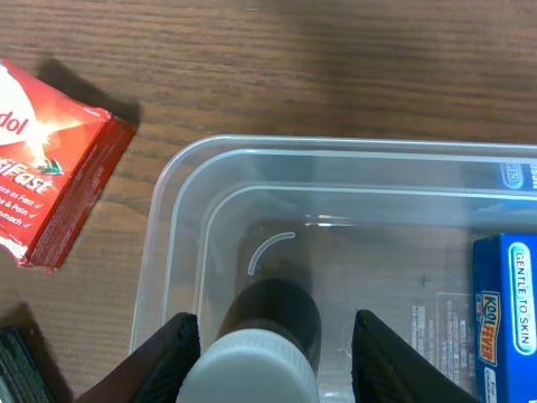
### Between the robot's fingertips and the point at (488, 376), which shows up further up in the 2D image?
The robot's fingertips are further up in the 2D image.

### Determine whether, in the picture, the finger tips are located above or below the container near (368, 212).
In the picture, the finger tips are below the container near (368, 212).

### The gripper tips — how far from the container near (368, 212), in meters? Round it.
Distance from the claw tips to the container near (368, 212) is estimated at 0.11 m.

